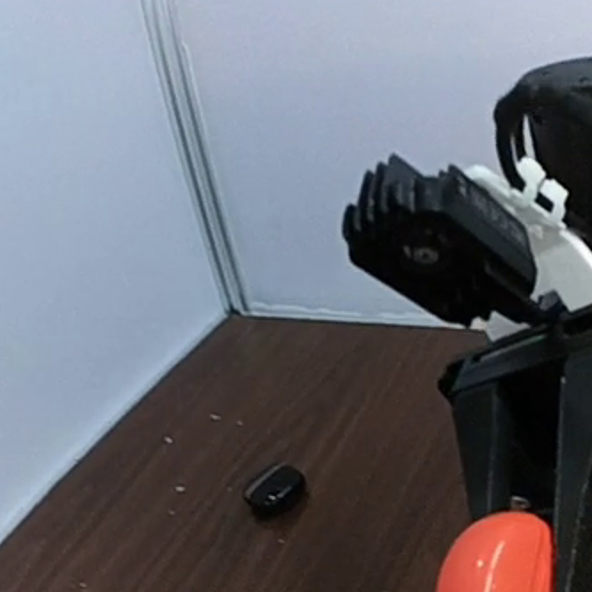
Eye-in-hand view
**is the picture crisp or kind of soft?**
it's kind of soft and a little grainy.

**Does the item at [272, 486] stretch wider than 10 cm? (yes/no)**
no

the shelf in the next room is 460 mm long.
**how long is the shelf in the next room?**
460 mm

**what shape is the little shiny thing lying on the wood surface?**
it's a rounded oval, a bit like a pebble.

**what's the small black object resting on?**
the dark brown wood-look surface

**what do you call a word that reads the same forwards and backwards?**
it's called a palindrome.

